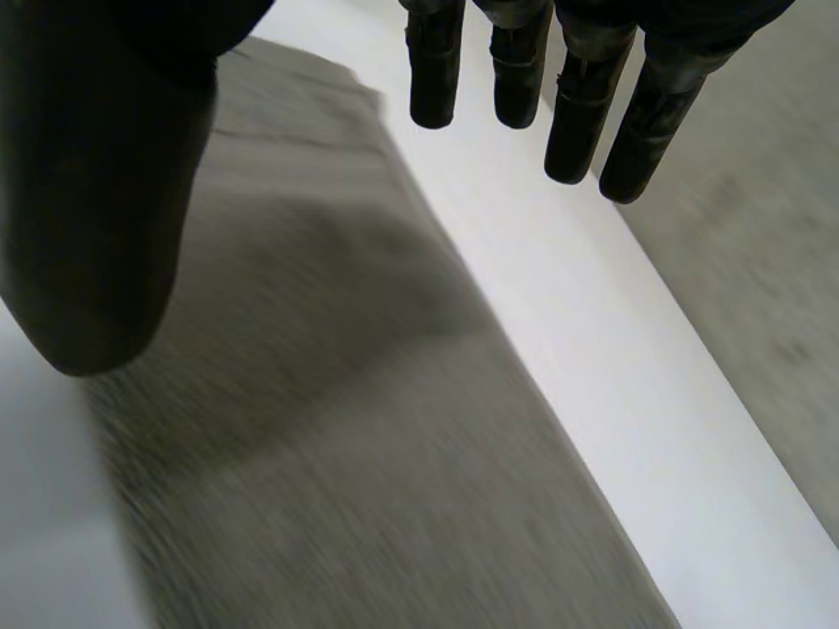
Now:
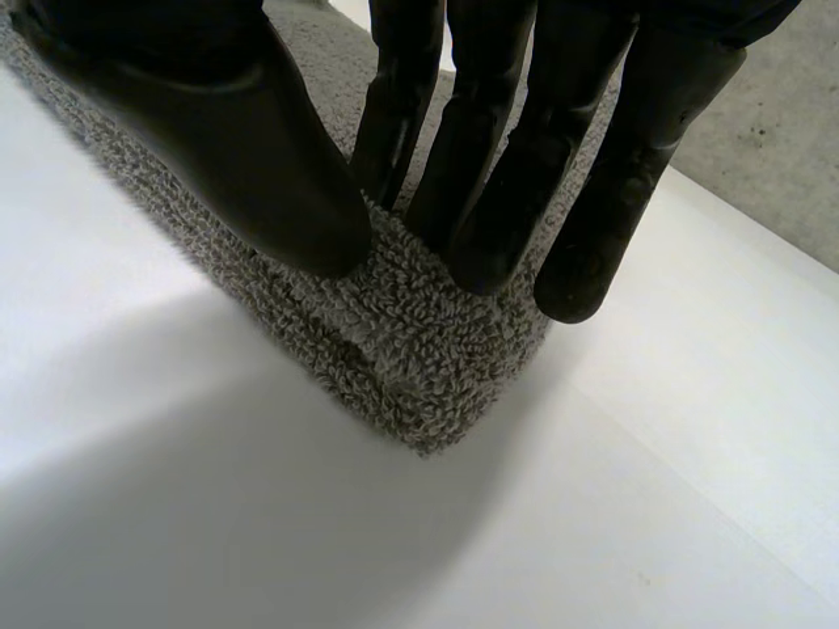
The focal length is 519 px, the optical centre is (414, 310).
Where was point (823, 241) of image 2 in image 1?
[814, 478]
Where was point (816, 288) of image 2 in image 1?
[788, 544]
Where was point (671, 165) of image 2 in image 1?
[703, 340]
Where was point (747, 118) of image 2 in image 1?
[793, 332]
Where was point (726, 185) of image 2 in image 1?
[746, 383]
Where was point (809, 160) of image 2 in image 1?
[834, 399]
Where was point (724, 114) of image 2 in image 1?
[773, 318]
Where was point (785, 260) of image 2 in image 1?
[771, 495]
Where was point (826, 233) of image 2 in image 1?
[820, 472]
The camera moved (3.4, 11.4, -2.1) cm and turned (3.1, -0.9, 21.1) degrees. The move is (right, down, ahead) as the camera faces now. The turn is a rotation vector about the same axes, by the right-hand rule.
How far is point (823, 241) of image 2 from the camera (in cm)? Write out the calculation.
Match in image 1: (814, 478)
Lens distortion: small
Without the rotation = (814, 478) rotated by (-3.1, 0.9, -21.1) degrees = (872, 349)
Shift in y = 349 - 241 = 108 px
Pixels from centre = 349 - 310 = 39 px
Depth = (focal length * move down - pixels from centre * move ahead) / shift = (519 * 11.4 - 39 * (-2.1)) / 108 = (5916.6 - (-81.9)) / 108 = 5998.5 / 108 = 55.5 cm
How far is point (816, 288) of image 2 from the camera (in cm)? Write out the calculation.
Match in image 1: (788, 544)
Lens distortion: small
Without the rotation = (788, 544) rotated by (-3.1, 0.9, -21.1) degrees = (874, 423)
Shift in y = 423 - 288 = 135 px
Pixels from centre = 423 - 310 = 113 px
Depth = (focal length * move down - pixels from centre * move ahead) / shift = (519 * 11.4 - 113 * (-2.1)) / 135 = (5916.6 - (-237.3)) / 135 = 6153.9 / 135 = 45.6 cm
